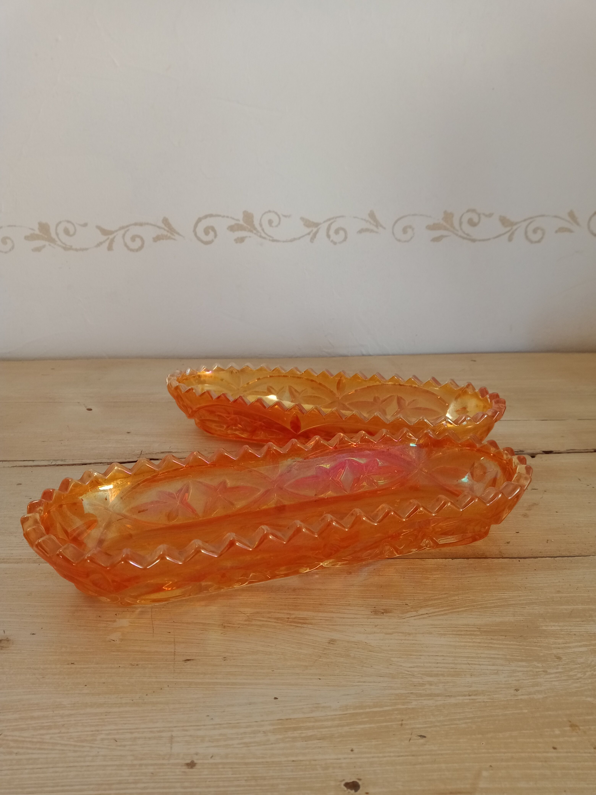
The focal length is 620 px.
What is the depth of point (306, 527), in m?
0.268
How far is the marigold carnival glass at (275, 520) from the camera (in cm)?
28.5
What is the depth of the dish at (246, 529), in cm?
28.5
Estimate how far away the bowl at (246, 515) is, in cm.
28.5
